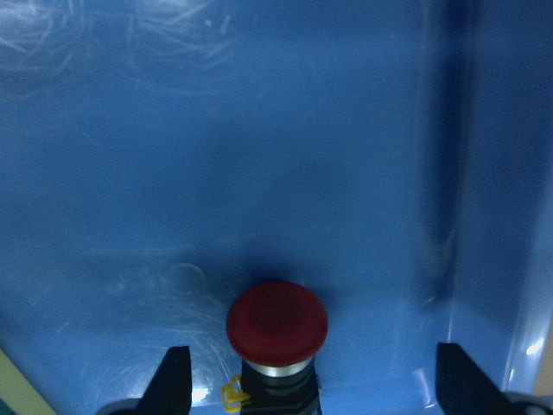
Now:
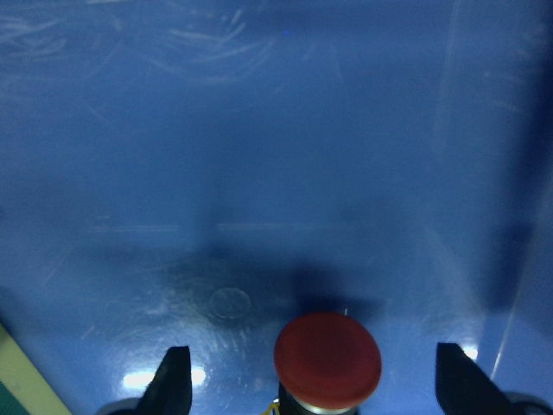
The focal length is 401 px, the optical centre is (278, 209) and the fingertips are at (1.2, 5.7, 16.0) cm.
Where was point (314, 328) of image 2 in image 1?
[264, 297]
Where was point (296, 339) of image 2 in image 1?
[247, 306]
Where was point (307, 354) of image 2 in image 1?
[257, 320]
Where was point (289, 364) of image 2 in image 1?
[240, 329]
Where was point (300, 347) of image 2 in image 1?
[251, 314]
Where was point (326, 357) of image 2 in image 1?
[276, 321]
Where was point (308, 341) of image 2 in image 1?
[259, 308]
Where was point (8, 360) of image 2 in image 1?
out of view
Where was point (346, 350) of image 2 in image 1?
[294, 313]
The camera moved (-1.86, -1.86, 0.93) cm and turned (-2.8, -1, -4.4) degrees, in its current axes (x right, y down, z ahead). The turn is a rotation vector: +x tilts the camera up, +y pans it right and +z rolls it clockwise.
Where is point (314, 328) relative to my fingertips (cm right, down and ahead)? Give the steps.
Match in image 1: (264, 297)
Lens distortion: small
With the camera's turn undone = (264, 297) rotated by (2.8, 1, 4.4) degrees = (265, 276)
Parallax in y = 276 - 328 = -52 px
Pixels from centre = 276 - 209 = 67 px
Depth = (focal length · move down - pixels from centre · move ahead) / parallax = (401 · (-1.86) - 67 · 0.93) / (-52) = (-745.86 - 62.31) / (-52) = -808.17 / (-52) = 15.5 cm
Right of the camera = (x - centre x) · depth / focal length = (314 - 278) · 15.5 / 401 = 1.4 cm
Down from the camera = (y - centre y) · depth / focal length = (328 - 209) · 15.5 / 401 = 4.6 cm
Offset = (right, down, depth) - fingertips = (1.4, 4.6, 15.5) - (1.2, 5.7, 16.0) = (0.2, -1.1, -0.5) cm
Would closing now pinch that exact spot? maybe
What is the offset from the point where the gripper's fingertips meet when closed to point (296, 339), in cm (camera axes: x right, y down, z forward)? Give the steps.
Match in image 1: (247, 306)
Lens distortion: small
With the camera's turn undone = (247, 306) rotated by (2.8, 1, 4.4) degrees = (248, 283)
Parallax in y = 283 - 339 = -56 px
Pixels from centre = 283 - 209 = 74 px
Depth = (focal length · move down - pixels from centre · move ahead) / parallax = (401 · (-1.86) - 74 · 0.93) / (-56) = (-745.86 - 68.82) / (-56) = -814.68 / (-56) = 14.5 cm
Right of the camera = (x - centre x) · depth / focal length = (296 - 278) · 14.5 / 401 = 0.7 cm
Down from the camera = (y - centre y) · depth / focal length = (339 - 209) · 14.5 / 401 = 4.7 cm
Offset = (right, down, depth) - fingertips = (0.7, 4.7, 14.5) - (1.2, 5.7, 16.0) = (-0.5, -1.0, -1.5) cm
Would closing now pinch that exact spot? maybe
